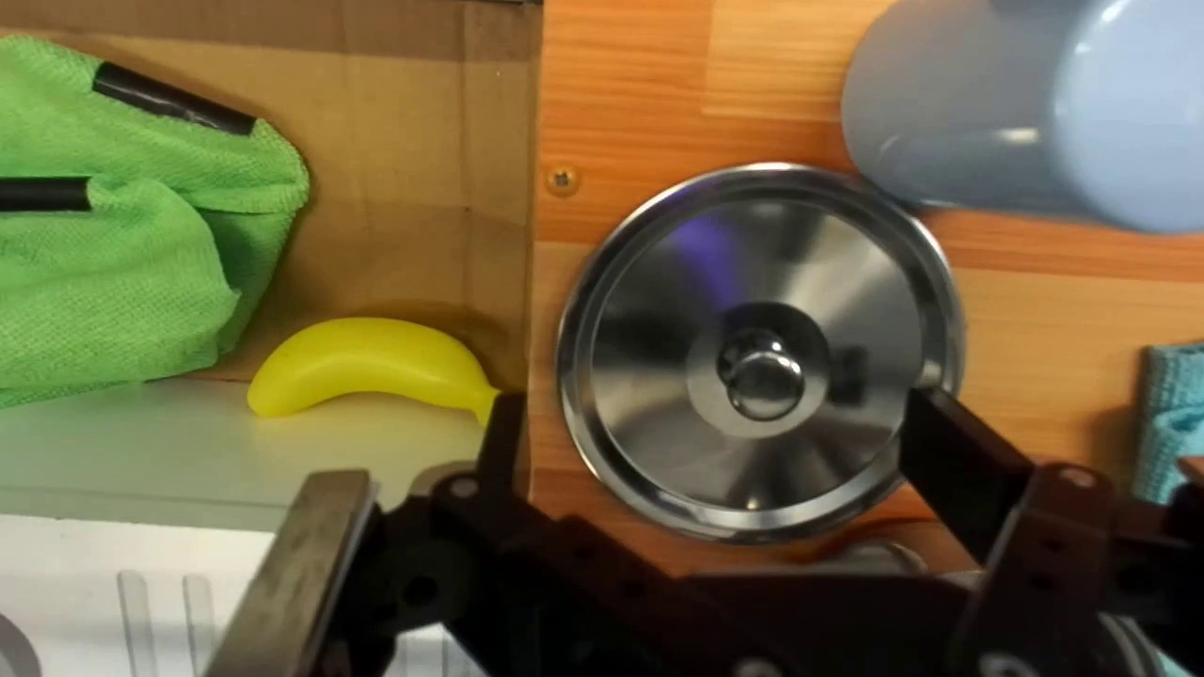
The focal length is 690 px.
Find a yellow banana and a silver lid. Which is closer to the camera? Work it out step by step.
Yellow banana: pixel (372, 361), depth ≈ 26.3 cm
Silver lid: pixel (677, 405), depth ≈ 17.6 cm
Compare the depths: 17.6 < 26.3
Closer to the camera: silver lid
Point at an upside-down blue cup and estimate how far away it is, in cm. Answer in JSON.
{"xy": [968, 111], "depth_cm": 10.7}
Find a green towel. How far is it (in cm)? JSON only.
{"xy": [122, 262], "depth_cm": 23.0}
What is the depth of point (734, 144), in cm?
15.9
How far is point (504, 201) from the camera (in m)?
0.260
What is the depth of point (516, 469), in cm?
12.1
